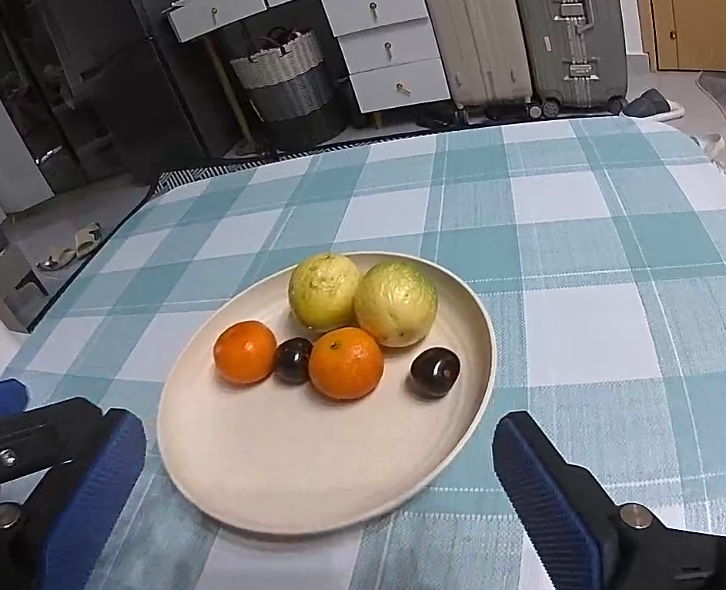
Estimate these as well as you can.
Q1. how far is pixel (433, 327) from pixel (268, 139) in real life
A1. 2065 millimetres.

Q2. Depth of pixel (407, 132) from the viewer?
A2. 1881 millimetres.

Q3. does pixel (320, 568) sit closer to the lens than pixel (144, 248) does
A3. Yep.

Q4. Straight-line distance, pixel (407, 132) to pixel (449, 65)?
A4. 342 millimetres.

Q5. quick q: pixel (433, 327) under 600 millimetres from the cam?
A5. Yep.

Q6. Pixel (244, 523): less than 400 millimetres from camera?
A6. Yep.

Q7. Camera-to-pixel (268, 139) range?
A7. 2145 millimetres.

